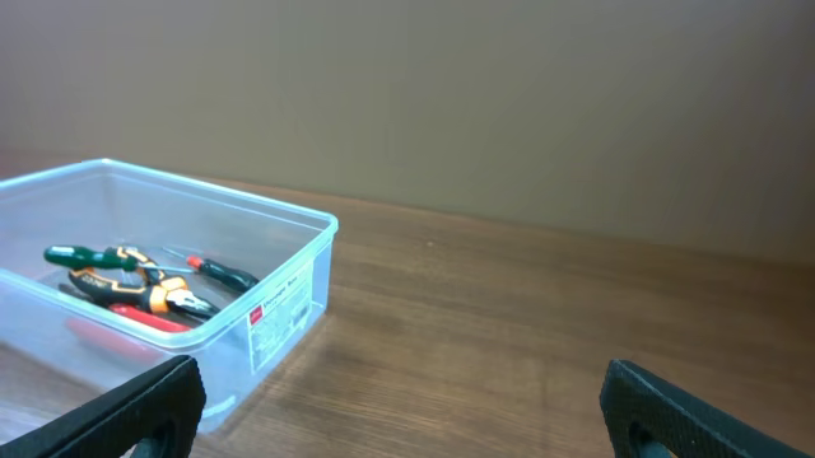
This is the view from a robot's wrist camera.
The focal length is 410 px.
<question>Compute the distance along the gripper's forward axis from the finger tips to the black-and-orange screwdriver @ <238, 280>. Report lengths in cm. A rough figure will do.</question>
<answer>28 cm.</answer>
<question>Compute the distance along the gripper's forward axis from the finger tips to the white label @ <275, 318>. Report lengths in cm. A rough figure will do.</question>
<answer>18 cm.</answer>
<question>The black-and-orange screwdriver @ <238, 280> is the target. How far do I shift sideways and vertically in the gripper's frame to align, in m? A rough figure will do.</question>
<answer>Move 0.17 m to the left and 0.15 m down.</answer>
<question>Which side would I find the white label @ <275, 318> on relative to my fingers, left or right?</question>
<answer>For the white label @ <275, 318>, it's left.</answer>
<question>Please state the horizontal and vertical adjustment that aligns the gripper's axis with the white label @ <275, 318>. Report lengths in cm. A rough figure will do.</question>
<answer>To center the white label @ <275, 318> on the tool axis, the gripper moves 10 cm to the left and 12 cm down.</answer>
